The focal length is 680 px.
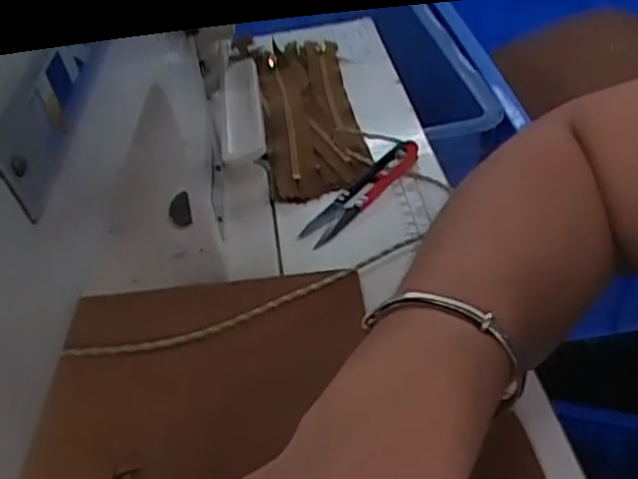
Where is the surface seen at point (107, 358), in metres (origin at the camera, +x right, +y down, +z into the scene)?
(-0.102, 0.057, 0.327)

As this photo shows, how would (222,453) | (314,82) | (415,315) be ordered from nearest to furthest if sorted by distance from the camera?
(415,315) < (222,453) < (314,82)

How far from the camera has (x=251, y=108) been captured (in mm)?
393

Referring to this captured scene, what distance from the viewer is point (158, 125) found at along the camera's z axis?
0.30 metres

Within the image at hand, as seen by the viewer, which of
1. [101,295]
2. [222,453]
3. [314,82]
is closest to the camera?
[222,453]

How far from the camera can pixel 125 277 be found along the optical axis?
0.34 metres

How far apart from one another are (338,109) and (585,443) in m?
0.47

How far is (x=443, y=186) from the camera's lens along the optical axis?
0.42 metres

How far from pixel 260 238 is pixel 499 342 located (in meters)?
0.20

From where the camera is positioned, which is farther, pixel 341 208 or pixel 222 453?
pixel 341 208

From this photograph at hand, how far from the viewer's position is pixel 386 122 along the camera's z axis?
0.60m

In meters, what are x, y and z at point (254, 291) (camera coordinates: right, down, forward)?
(-0.034, 0.027, 0.353)

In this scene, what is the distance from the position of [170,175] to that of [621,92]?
21.9 centimetres

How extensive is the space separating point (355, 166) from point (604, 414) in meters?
0.49

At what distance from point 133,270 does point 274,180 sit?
0.14 meters

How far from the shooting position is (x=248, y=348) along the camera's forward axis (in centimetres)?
33.5

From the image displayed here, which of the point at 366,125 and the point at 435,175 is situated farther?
the point at 366,125

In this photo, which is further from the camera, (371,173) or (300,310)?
(371,173)

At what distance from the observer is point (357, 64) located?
0.63m

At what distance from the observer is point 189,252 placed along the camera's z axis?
0.34 metres

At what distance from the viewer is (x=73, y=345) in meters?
0.33

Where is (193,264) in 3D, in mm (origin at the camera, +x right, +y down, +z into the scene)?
(-65, 13, 351)

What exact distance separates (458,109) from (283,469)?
435 millimetres
